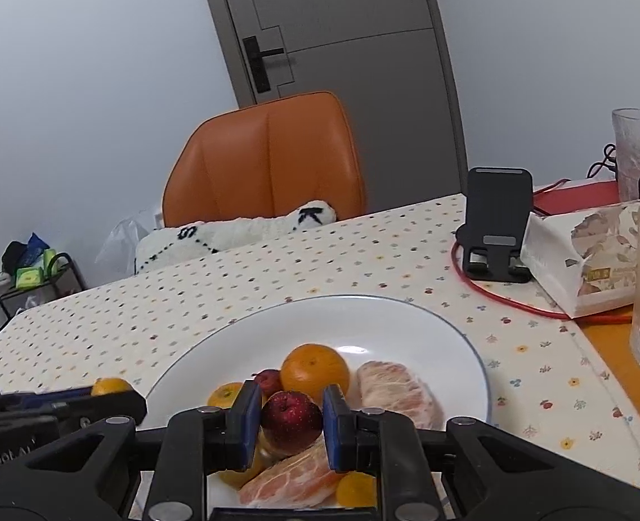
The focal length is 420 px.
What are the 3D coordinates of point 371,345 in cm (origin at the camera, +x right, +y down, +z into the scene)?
(3.5, 5.7, 27.9)

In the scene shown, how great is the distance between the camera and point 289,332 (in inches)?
11.85

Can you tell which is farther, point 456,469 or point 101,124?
point 101,124

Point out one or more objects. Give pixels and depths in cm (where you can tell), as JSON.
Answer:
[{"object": "small red fruit", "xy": [269, 379]}, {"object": "white plate", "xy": [395, 311], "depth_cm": 27.7}, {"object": "black phone stand", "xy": [500, 224], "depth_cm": 36.0}, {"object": "dark red fruit", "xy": [291, 418], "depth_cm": 12.4}, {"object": "small tangerine", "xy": [111, 387], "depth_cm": 18.1}]

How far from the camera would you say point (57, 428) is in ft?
0.390

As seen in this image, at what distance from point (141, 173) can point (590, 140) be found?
166.3 centimetres

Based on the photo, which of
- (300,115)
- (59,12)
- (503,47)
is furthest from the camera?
(59,12)

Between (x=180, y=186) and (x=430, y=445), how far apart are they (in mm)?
884

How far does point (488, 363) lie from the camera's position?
0.854 ft

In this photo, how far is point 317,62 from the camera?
1555 mm

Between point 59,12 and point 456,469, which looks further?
point 59,12

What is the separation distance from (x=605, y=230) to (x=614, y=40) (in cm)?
70.6

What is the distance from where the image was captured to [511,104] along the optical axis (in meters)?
1.186

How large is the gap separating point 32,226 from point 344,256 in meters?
1.928

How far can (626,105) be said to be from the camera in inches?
26.02

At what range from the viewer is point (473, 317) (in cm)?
30.8

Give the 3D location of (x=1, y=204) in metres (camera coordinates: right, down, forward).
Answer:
(-1.581, -0.316, 1.652)

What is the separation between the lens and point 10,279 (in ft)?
5.399
